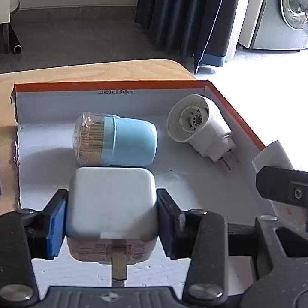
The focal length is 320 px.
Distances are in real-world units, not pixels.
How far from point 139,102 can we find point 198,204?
135 mm

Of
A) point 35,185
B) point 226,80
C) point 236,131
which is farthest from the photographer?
point 226,80

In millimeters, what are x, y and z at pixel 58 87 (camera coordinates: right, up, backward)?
(-97, 68, -314)

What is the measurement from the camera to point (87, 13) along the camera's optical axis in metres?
1.57

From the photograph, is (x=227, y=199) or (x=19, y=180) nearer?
(x=19, y=180)

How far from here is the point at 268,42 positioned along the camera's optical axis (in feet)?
5.64

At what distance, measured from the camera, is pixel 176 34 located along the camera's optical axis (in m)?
1.38

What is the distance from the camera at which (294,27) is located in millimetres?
1736

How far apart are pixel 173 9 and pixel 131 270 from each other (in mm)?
1315

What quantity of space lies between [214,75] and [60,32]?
761 mm

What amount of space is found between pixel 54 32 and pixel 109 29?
0.961ft

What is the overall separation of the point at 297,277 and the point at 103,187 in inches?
3.56

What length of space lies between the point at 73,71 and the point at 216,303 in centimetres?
41.9

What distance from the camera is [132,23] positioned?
5.413 feet

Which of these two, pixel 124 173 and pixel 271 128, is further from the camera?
pixel 271 128

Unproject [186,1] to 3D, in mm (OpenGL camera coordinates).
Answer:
(159, 659, -1288)

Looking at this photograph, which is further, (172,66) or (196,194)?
(172,66)

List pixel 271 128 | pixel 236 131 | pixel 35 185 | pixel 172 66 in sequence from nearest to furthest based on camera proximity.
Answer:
1. pixel 35 185
2. pixel 236 131
3. pixel 172 66
4. pixel 271 128

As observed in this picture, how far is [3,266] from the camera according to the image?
0.226 feet

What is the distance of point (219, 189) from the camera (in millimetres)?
309

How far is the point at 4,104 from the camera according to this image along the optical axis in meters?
0.35

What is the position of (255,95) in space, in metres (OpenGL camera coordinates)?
(0.454, 0.251, -1.364)

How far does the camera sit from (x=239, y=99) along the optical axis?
1302 mm
